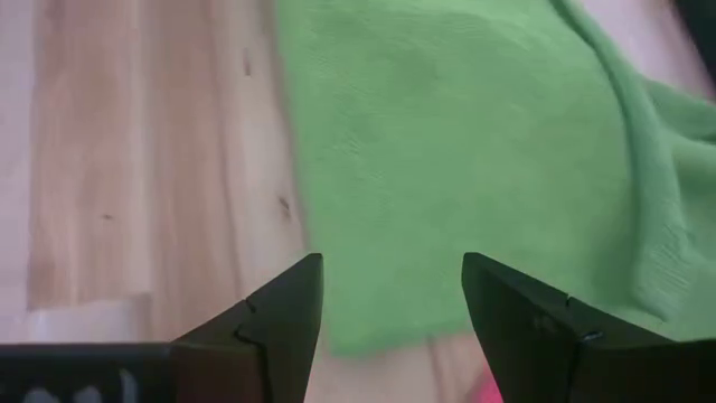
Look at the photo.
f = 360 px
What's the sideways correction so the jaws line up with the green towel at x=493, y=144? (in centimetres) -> Right: 6.0 centimetres
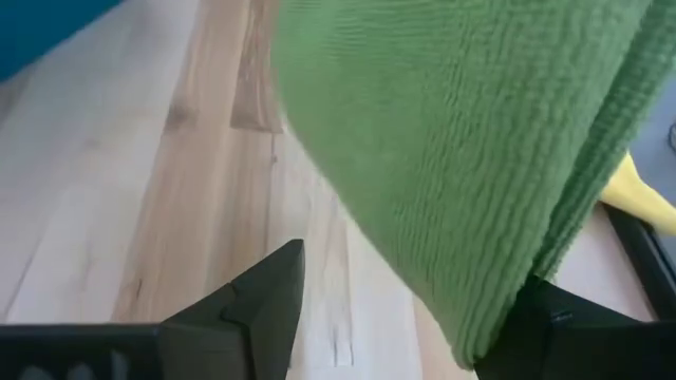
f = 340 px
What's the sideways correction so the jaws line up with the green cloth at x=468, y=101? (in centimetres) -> Right: 1.8 centimetres
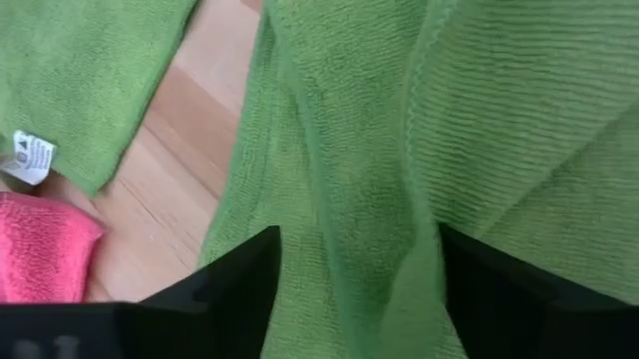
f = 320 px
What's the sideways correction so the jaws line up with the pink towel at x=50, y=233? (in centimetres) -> Left: 15.3 centimetres
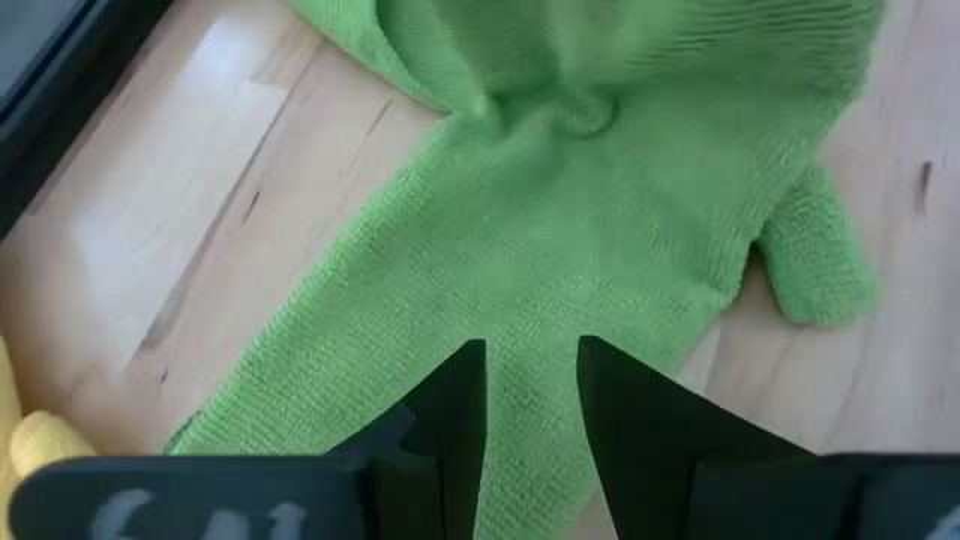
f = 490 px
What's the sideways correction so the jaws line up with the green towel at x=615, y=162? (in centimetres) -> Right: 2.7 centimetres
